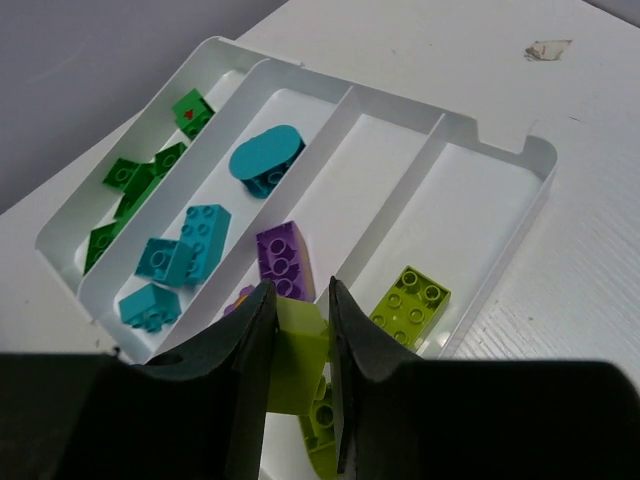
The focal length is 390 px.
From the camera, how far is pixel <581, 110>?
26.8 cm
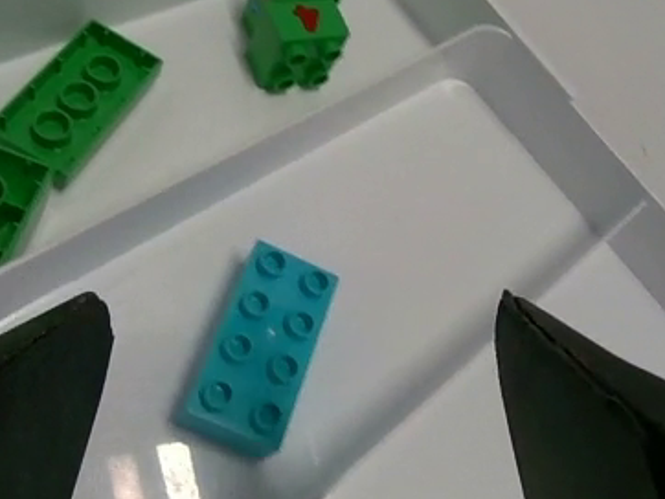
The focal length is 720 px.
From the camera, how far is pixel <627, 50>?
40.4 cm
